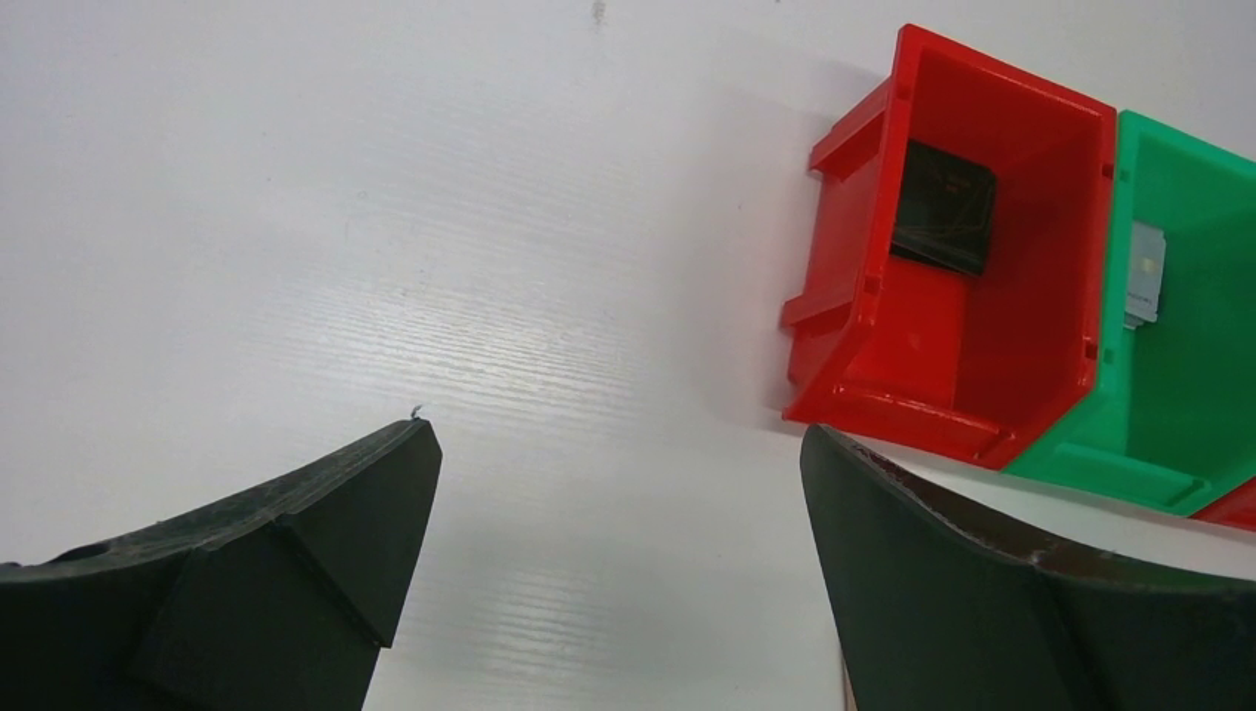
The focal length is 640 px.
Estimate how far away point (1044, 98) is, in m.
0.297
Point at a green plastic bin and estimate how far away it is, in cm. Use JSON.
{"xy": [1185, 416], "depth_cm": 34.9}
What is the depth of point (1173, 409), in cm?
35.6
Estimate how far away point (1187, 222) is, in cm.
36.6
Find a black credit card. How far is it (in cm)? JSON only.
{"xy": [941, 208], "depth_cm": 34.5}
